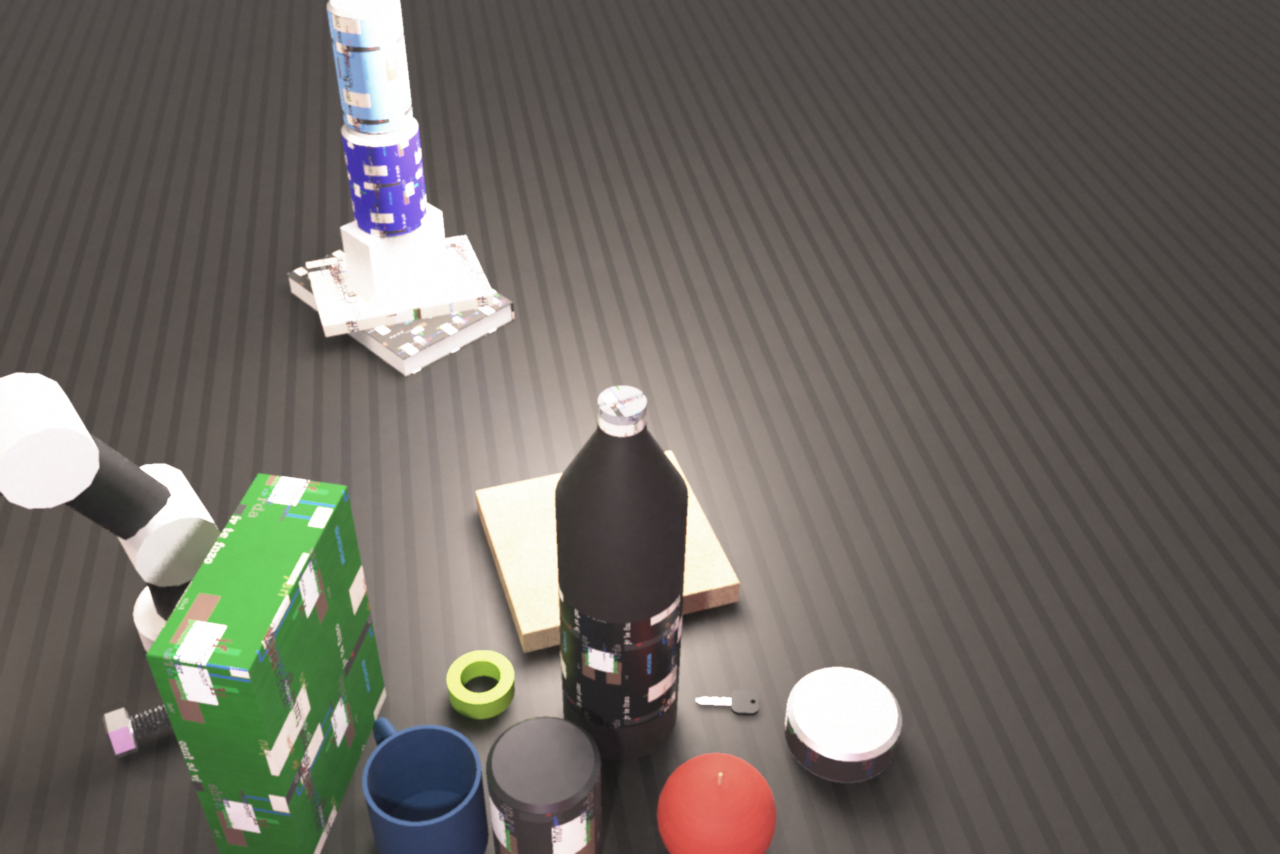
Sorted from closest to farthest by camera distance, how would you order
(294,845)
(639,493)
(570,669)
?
(639,493)
(294,845)
(570,669)

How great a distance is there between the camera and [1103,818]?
35.85 inches

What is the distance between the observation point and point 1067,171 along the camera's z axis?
1.636m

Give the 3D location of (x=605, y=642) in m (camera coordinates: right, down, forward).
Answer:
(-0.023, 0.146, 0.856)

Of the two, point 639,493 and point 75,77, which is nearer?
point 639,493

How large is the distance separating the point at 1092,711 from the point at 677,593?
1.204 ft

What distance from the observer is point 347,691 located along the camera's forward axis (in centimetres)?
89.3

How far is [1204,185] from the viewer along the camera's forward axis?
1.613 metres

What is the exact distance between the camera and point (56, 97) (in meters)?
1.755

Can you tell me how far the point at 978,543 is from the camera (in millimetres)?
1120

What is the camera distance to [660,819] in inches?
33.59

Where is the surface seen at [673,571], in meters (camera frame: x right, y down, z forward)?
(0.022, 0.096, 0.834)

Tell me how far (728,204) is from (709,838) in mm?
917

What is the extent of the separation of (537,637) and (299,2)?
4.587 ft

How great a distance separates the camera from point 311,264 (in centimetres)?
137.4

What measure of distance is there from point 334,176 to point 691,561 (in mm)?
810

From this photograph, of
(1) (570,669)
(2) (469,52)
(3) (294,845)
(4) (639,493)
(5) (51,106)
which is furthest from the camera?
(2) (469,52)

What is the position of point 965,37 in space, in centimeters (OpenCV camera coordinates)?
(50.4, -60.4, 195.3)

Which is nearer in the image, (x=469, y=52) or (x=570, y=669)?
(x=570, y=669)

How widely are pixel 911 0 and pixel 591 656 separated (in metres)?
1.543

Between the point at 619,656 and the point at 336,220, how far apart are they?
33.33 inches

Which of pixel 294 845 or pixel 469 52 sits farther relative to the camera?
pixel 469 52

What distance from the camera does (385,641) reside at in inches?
40.38
